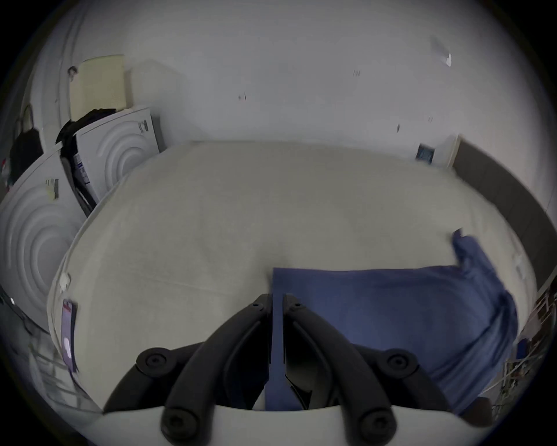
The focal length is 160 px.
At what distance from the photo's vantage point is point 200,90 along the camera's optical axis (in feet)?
2.341

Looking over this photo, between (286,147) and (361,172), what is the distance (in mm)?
346

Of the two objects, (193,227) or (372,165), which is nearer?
(193,227)

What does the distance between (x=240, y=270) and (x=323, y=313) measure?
13.6cm

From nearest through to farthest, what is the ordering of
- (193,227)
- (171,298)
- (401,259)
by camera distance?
(171,298) < (401,259) < (193,227)

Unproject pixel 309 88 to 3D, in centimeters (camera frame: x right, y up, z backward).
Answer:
(17.0, 74.5, -70.4)

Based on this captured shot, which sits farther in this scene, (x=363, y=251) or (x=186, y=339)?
(x=363, y=251)

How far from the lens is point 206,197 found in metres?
0.383

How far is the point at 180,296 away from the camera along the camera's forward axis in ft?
0.666

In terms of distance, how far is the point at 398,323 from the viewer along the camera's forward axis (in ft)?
0.545

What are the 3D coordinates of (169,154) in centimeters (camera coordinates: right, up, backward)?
(-56.3, 35.8, -68.3)

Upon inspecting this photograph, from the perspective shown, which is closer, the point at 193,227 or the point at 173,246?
the point at 173,246

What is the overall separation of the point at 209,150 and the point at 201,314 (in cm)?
70.3

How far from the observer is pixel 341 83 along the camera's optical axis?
2.161 ft

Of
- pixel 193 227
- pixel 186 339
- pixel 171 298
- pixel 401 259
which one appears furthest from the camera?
pixel 193 227

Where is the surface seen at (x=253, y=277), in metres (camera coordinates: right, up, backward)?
(-0.037, -0.080, -0.234)

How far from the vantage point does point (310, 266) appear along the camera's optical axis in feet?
0.813

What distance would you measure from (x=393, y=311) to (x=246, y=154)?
0.662 meters

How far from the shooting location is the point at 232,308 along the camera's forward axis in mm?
198

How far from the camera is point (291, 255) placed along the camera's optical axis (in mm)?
264

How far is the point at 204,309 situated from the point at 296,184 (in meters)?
0.358

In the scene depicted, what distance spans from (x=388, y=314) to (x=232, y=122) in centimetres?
110.2

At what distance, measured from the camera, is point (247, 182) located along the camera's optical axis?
437 mm
